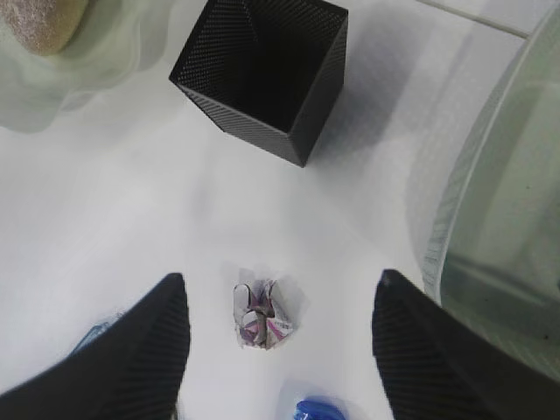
The camera's distance to the spot at pixel [401, 264] comes out to 30.4 cm.
The camera's distance to the spot at pixel [450, 381] comes out to 7.2 cm.
The camera's distance to the basket at [500, 262] comes out to 29.5 cm.
The camera's distance to the spot at pixel [319, 395] comes out to 30.1 cm.
The camera's distance to the spot at pixel [427, 157] comes out to 31.0 cm.
The camera's distance to the spot at pixel [232, 17] comes out to 25.9 cm.
As far as I can tell, the spot at pixel [222, 140] is 33.1 cm from the camera.
